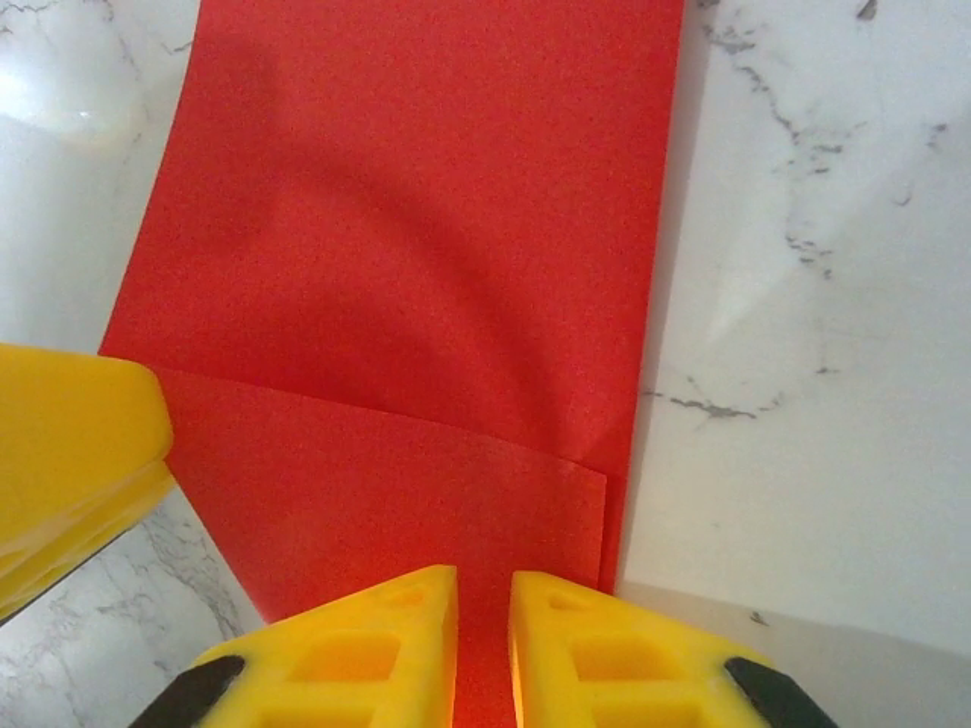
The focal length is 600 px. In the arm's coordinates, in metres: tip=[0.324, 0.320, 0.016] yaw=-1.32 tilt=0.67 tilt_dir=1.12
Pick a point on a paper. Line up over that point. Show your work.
Paper: pixel (425, 228)
Spot straight below the gripper: (491, 597)
Gap right in the picture ≈ -0.012 m
Gap up in the picture ≈ 0.059 m
Picture right, in the arm's axes = (cos(yaw), sin(yaw)) = (cos(-1.32), sin(-1.32)) = (0.248, -0.969)
Picture up, in the arm's axes = (-sin(yaw), cos(yaw)) = (0.969, 0.248)
Move = gap right × picture right + gap up × picture up = -0.012 × (0.248, -0.969) + 0.059 × (0.969, 0.248) = (0.054, 0.026) m
New position = tip + move = (0.324, 0.320) + (0.054, 0.026) = (0.378, 0.346) m
Length of the move = √(0.054² + 0.026²) = 0.060 m
Lined up to begin with (within 0.02 m)? 0.060 ≥ 0.02, so no
